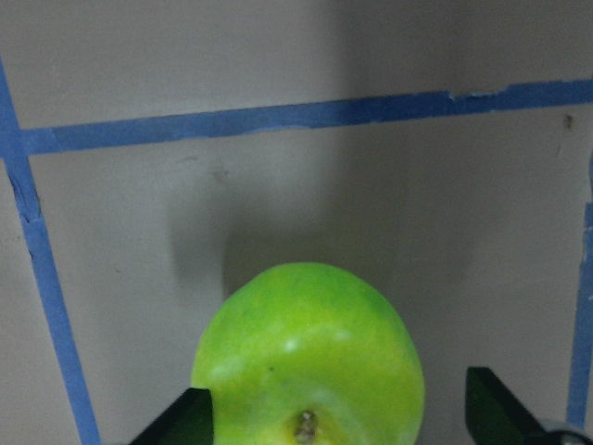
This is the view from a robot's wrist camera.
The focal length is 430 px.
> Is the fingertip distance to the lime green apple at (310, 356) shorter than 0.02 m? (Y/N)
N
